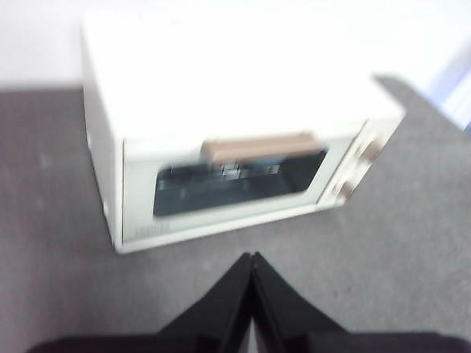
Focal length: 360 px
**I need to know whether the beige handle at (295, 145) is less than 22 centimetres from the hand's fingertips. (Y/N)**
N

